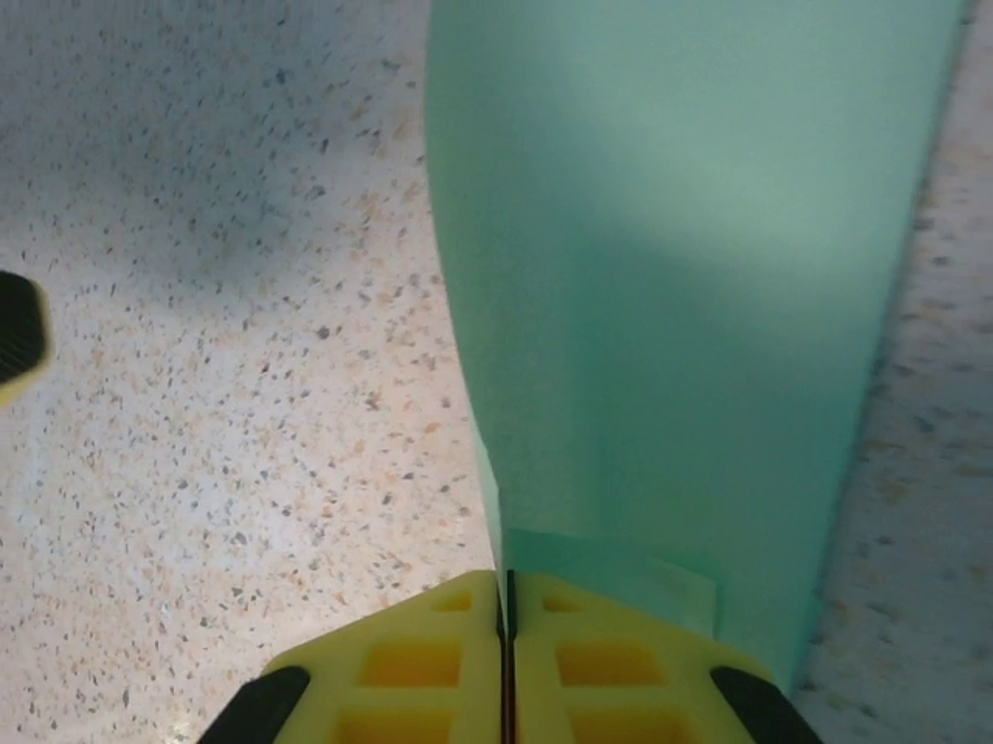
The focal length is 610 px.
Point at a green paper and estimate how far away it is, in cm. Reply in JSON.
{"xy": [674, 185], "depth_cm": 10.8}
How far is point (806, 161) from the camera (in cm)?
9.6
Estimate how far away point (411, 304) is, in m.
0.138
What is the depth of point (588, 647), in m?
0.069
